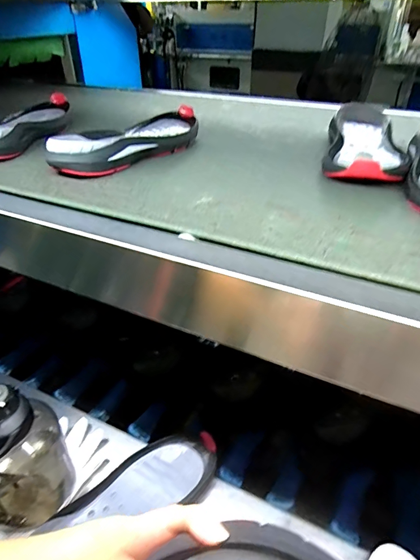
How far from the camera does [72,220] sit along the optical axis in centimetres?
44.5

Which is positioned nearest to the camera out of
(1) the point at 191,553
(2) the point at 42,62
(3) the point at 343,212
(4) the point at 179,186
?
(1) the point at 191,553

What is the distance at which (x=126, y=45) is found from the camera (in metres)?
1.271

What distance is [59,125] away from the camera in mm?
724

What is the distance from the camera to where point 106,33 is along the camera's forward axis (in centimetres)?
117.0

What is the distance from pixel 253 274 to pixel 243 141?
41.9cm

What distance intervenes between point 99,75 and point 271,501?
1.345m

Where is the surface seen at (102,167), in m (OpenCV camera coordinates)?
(-0.157, -0.165, 0.552)

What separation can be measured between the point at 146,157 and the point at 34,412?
1.342ft

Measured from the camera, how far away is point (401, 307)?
0.307 metres

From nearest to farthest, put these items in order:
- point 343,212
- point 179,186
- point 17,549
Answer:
point 17,549
point 343,212
point 179,186

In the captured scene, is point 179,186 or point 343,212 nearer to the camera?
point 343,212

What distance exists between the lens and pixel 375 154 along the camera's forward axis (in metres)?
0.578

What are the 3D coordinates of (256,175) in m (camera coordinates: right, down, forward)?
(0.068, -0.153, 0.552)

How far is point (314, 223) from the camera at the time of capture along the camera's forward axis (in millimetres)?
437

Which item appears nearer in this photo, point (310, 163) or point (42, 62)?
point (310, 163)

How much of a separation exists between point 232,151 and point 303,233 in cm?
28.7

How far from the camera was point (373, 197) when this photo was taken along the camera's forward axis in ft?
1.641

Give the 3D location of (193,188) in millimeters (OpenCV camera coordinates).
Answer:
(-22, -125, 512)

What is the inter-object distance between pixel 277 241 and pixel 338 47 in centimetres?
163.6

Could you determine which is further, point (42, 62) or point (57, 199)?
point (42, 62)

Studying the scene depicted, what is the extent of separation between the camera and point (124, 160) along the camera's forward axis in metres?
0.573

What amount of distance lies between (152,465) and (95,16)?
118.6cm
